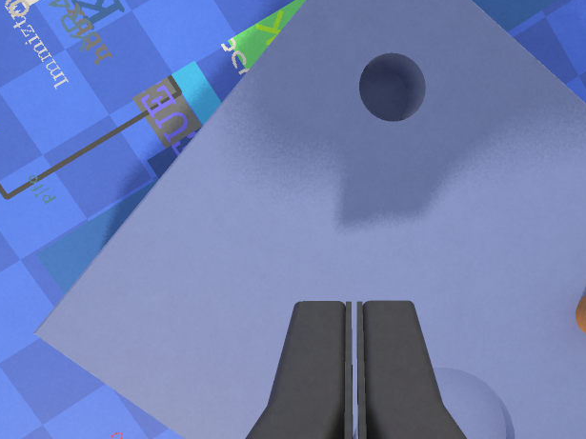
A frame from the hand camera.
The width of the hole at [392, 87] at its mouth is 17 mm.
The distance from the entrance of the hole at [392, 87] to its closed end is 18 mm.
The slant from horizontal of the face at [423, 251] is 0 deg.
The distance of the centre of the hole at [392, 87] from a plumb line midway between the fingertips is 55 mm.
